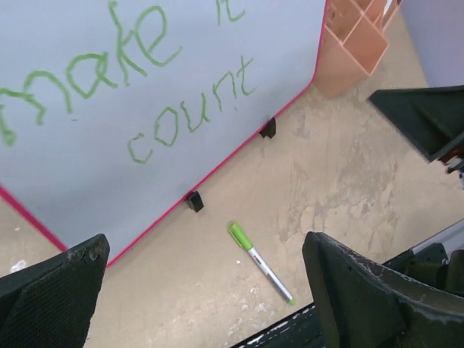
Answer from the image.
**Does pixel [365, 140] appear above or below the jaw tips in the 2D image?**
above

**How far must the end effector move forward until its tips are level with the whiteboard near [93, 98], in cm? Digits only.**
12.4

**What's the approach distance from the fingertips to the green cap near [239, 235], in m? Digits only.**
0.167

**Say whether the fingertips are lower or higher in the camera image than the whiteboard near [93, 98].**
lower

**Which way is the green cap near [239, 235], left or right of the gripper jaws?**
right

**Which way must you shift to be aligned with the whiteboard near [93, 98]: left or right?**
left

